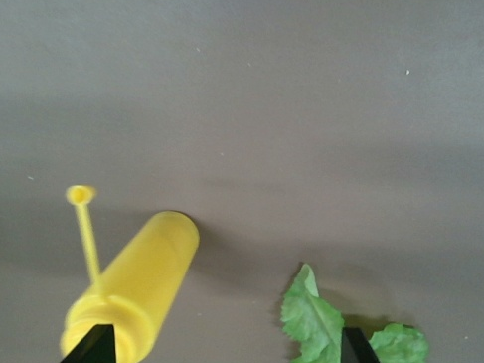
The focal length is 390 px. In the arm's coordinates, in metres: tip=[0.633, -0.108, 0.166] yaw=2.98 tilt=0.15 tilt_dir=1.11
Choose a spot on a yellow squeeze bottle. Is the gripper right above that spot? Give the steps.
Yellow squeeze bottle: pixel (131, 297)
Spot straight below the gripper: (250, 215)
Gap right in the image ≈ -0.056 m
Gap up in the image ≈ -0.003 m
Image right, in the arm's axes = (cos(yaw), sin(yaw)) = (cos(2.98), sin(2.98)) = (-0.987, 0.161)
Image up, in the arm's axes = (-sin(yaw), cos(yaw)) = (-0.161, -0.987)
Move = gap right × image right + gap up × image up = -0.056 × (-0.987, 0.161) + (-0.003) × (-0.161, -0.987) = (0.056, -0.006) m
Target = tip + move = (0.633, -0.108) + (0.056, -0.006) = (0.689, -0.114) m
Length of the move = √(0.056² + (-0.006)²) = 0.056 m
Lined up (within 0.02 m)? 0.056 ≥ 0.02, so no
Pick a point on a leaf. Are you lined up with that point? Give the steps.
Leaf: pixel (401, 347)
Spot straight below the gripper: (250, 215)
Gap right in the image ≈ 0.133 m
Gap up in the image ≈ -0.121 m
Image right, in the arm's axes = (cos(yaw), sin(yaw)) = (cos(2.98), sin(2.98)) = (-0.987, 0.161)
Image up, in the arm's axes = (-sin(yaw), cos(yaw)) = (-0.161, -0.987)
Move = gap right × image right + gap up × image up = 0.133 × (-0.987, 0.161) + (-0.121) × (-0.161, -0.987) = (-0.112, 0.141) m
Target = tip + move = (0.633, -0.108) + (-0.112, 0.141) = (0.521, 0.033) m
Length of the move = √((-0.112)² + 0.141²) = 0.180 m
Lined up (within 0.02 m)? 0.180 ≥ 0.02, so no
